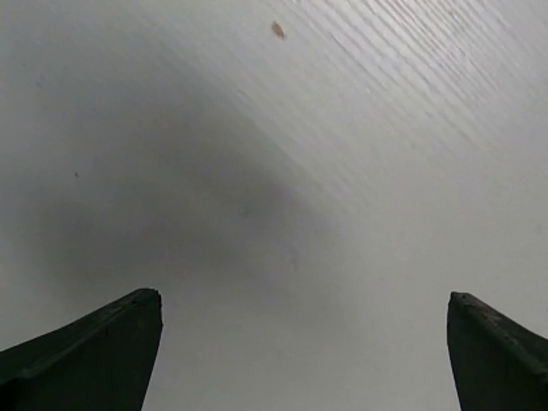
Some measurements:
Q1. Which sits in front relative to the camera, the surface at column 121, row 386 or the surface at column 169, row 135?
A1. surface at column 121, row 386

Q2. How far do you reckon the surface at column 145, row 104 is from the surface at column 109, row 16 in centimetres?
A2. 3.5

Q3. Distance from the surface at column 121, row 386 to the surface at column 528, row 264 in centimetres?
A3. 21.4

Q4. Depth to the surface at column 528, row 264, please. [centimetres]
A4. 25.7

Q5. What's the distance to the surface at column 109, row 16 from the camera position in centimetres?
A5. 21.3

Q6. Report the depth value at the surface at column 270, row 309. [centimetres]
A6. 25.8

Q7. Is the surface at column 145, row 104 less than 10 centimetres out from the lens? True or false?
A7. False.

